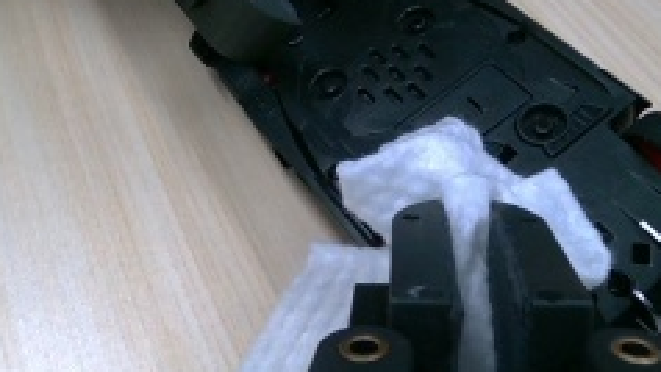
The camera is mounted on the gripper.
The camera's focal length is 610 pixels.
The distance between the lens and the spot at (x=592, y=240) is 0.090 m.
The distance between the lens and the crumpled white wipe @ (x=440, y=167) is 0.093 m.
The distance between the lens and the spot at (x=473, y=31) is 0.149 m.
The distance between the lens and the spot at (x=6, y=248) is 0.152 m.
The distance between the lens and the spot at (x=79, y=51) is 0.195 m.
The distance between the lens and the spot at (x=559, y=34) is 0.209 m.
